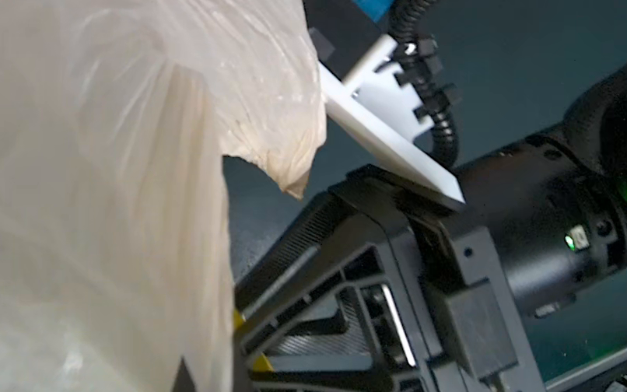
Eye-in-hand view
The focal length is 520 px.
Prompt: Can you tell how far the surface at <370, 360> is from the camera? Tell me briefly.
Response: Somewhere near 8.3 in.

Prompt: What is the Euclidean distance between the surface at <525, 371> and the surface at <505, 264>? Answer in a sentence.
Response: I get 1.3 in.

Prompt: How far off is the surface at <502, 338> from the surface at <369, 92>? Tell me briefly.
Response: About 3.3 in, straight-line.

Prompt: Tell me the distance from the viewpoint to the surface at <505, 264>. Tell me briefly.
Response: 8.3 in, roughly.

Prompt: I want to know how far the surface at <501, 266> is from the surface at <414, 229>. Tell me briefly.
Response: ~1.2 in

